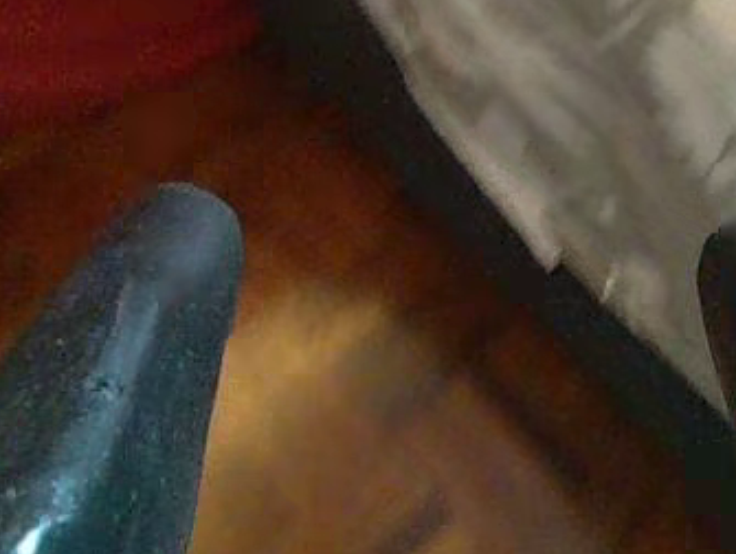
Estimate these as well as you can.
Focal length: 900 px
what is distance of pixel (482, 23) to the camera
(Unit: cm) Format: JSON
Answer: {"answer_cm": 45.7}
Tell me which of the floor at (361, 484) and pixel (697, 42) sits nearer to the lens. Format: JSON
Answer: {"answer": "pixel (697, 42)"}
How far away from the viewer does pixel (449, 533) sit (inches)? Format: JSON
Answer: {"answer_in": 26.3}
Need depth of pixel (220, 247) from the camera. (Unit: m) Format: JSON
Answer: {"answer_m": 0.092}
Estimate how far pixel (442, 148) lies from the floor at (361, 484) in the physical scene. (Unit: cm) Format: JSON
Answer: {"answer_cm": 25.8}
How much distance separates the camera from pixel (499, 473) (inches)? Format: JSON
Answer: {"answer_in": 26.8}
